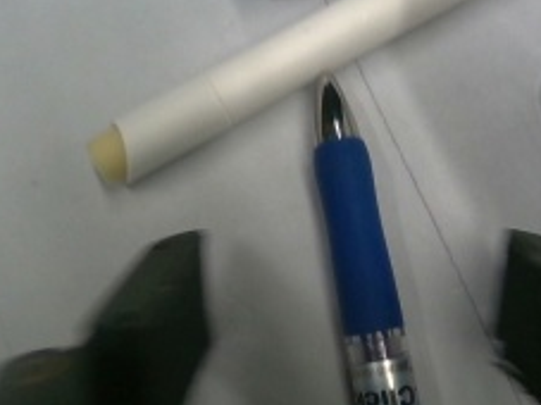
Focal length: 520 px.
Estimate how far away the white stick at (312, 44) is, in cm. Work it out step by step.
True size ≈ 1.2 cm
Edge pixels: (300, 21), (327, 71)
Apparent size = √((327 − 300)² + (71 − 21)²) = 57 px
Depth = focal length × true size / apparent size = 520 × 1.2 / 57 = 10.9 cm
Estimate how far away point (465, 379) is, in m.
0.10
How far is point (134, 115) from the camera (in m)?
0.11
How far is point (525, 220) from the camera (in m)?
0.11
